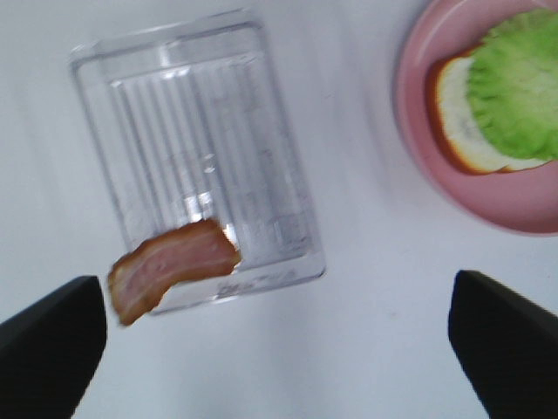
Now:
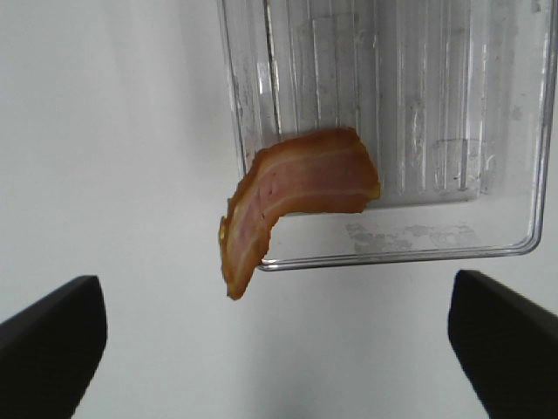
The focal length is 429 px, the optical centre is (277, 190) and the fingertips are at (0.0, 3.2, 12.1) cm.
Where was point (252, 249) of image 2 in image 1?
[141, 300]
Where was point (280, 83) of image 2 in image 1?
[158, 195]
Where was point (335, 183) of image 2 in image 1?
[208, 257]
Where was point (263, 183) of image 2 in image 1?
[151, 261]
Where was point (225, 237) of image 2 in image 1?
[111, 285]
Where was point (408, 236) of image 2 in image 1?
[254, 281]
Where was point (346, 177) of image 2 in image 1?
[215, 251]
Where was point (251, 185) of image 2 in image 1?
[135, 258]
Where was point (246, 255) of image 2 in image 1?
[135, 302]
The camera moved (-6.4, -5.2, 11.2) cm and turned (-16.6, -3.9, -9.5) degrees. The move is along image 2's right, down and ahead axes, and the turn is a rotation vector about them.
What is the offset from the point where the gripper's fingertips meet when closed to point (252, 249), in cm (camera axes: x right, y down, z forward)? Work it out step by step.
Same point in image 1: (141, 300)
Lens distortion: small
With the camera's turn undone = (141, 300) rotated by (16.6, 3.9, 9.5) degrees = (170, 153)
Disparity in y = 153 - 249 = -96 px
Pixels from centre = 153 - 190 = -37 px
Depth = (focal length * move down - pixels from centre * move ahead) / disparity = (429 * (-5.2) - (-37) * 11.2) / (-96) = (-2230.8 - (-414.4)) / (-96) = -1816.4 / (-96) = 18.9 cm
Right of the camera = (x - centre x) * depth / focal length = (252 - 277) * 18.9 / 429 = -1.1 cm
Down from the camera = (y - centre y) * depth / focal length = (249 - 190) * 18.9 / 429 = 2.6 cm
From the fingertips = (right, down, depth) - fingertips = (-1.1, 2.6, 18.9) - (0.0, 3.2, 12.1) = (-1.1, -0.6, 6.8) cm
Would closing now pinch that exact spot? no
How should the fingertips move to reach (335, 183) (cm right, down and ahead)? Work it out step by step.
Same point in image 1: (208, 257)
Lens distortion: small
With the camera's turn undone = (208, 257) rotated by (16.6, 3.9, 9.5) degrees = (238, 122)
Disparity in x = 238 - 335 = -97 px
Pixels from centre = 238 - 277 = -39 px
Depth = (focal length * move right - pixels from centre * move ahead) / disparity = (429 * (-6.4) - (-39) * 11.2) / (-97) = (-2745.6 - (-436.8)) / (-97) = -2308.8 / (-97) = 23.8 cm
Right of the camera = (x - centre x) * depth / focal length = (335 - 277) * 23.8 / 429 = 3.2 cm
Down from the camera = (y - centre y) * depth / focal length = (183 - 190) * 23.8 / 429 = -0.4 cm
From the fingertips = (right, down, depth) - fingertips = (3.2, -0.4, 23.8) - (0.0, 3.2, 12.1) = (3.2, -3.6, 11.7) cm
Would closing now pinch that exact spot? no
